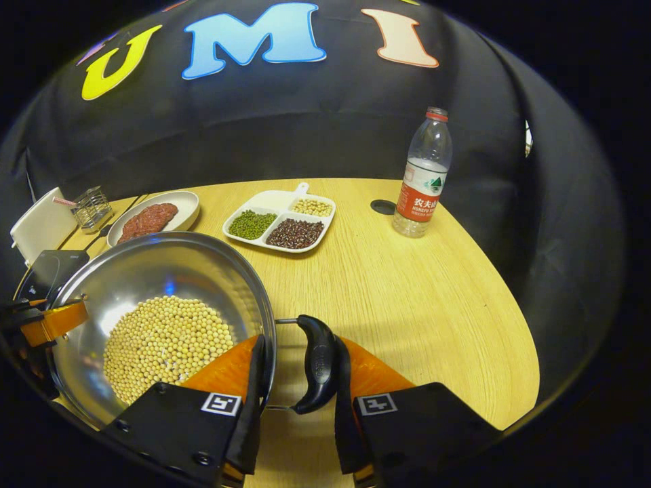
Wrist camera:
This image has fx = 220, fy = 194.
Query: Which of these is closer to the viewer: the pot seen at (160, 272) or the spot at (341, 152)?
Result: the pot seen at (160, 272)
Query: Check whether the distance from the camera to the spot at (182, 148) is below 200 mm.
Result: no
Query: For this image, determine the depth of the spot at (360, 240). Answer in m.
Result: about 0.327 m
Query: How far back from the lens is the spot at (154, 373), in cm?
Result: about 12.5 cm
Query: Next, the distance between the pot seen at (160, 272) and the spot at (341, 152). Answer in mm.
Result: about 465 mm
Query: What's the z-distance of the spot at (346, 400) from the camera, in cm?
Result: about 6.9 cm
